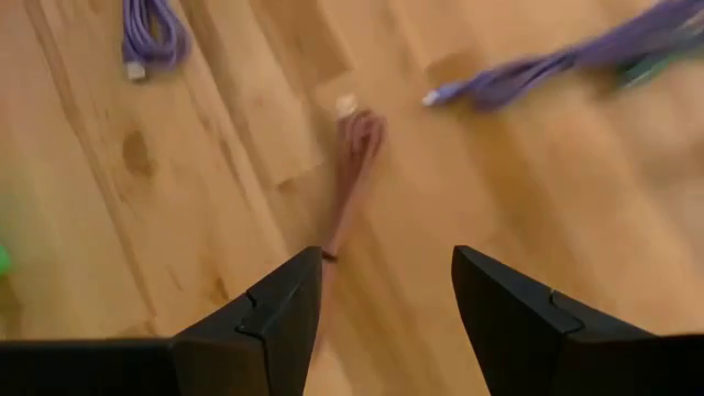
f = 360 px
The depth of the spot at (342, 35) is 0.25 m.
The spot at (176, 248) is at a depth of 0.23 m.
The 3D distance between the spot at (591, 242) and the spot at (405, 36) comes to 0.18 m.
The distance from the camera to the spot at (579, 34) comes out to 0.25 m.
